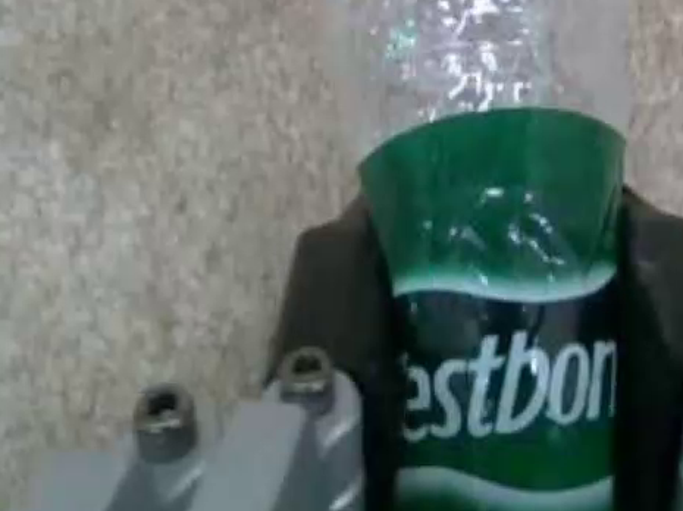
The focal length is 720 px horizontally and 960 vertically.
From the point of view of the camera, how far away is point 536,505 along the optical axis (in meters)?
0.095

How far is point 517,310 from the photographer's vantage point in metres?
0.096

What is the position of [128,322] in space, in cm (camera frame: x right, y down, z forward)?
(-4.2, 1.0, 14.8)

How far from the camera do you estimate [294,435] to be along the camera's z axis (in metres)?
0.079

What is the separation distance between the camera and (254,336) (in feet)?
0.480

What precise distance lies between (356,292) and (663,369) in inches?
1.66

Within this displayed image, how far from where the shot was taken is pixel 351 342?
0.313ft

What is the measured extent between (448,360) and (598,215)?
1.09 inches

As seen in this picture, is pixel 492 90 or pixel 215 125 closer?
pixel 492 90

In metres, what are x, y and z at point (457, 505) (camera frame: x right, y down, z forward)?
(0.016, 0.026, 0.098)

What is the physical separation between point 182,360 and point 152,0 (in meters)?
0.056

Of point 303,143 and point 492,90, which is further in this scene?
point 303,143

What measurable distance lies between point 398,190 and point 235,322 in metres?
0.054

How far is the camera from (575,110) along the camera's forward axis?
4.02 inches

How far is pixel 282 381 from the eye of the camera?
0.292ft

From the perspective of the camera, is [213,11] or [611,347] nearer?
[611,347]

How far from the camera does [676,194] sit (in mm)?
144

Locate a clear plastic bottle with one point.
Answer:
(482, 187)
